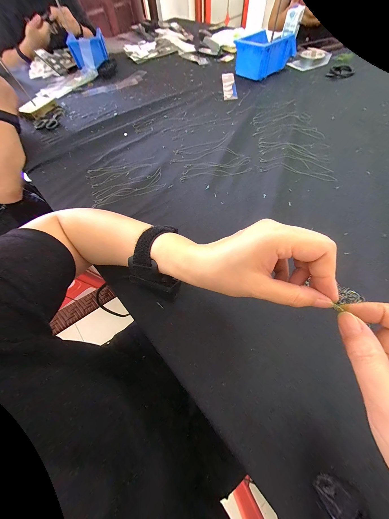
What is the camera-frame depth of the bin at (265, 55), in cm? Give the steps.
Edges: (236, 55), (295, 55)
True span parallel to the image plane: about 20.2 cm
Apparent span = 295 - 236 = 59 px
Focal length: about 170 px
Depth = focal length * true span / apparent span = 170 * 20.2 / 59 = 58.2 cm
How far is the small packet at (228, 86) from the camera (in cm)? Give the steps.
Edges: (228, 73), (230, 100)
True span parallel to the image plane: about 9.3 cm
Apparent span = sqrt((230 - 228)^2 + (100 - 73)^2) = 27 px
Depth = focal length * true span / apparent span = 170 * 9.3 / 27 = 58.6 cm
